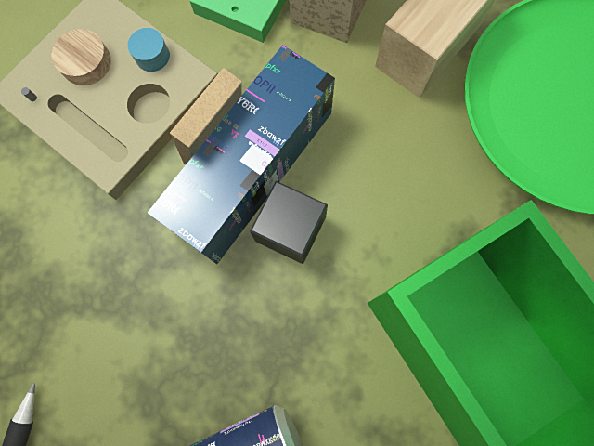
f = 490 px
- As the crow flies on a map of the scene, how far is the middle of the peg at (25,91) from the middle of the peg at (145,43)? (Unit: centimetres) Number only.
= 9.1
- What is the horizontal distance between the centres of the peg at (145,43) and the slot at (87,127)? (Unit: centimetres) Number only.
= 7.0
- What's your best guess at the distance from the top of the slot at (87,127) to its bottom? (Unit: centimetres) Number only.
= 1.1
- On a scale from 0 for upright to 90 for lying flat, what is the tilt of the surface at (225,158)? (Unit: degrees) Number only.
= 90
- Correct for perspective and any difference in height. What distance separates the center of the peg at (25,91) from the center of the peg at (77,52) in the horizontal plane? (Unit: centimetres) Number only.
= 4.5
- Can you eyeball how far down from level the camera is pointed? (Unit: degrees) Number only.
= 77
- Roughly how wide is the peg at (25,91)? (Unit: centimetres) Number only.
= 0.6
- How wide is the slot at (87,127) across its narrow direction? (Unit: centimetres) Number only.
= 1.3
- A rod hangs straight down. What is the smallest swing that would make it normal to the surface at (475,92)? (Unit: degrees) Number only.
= 22
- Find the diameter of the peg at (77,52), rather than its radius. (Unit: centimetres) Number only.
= 3.7
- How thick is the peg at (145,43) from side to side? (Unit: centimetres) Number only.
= 2.5
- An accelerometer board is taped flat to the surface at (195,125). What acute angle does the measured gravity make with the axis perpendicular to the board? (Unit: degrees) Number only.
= 10
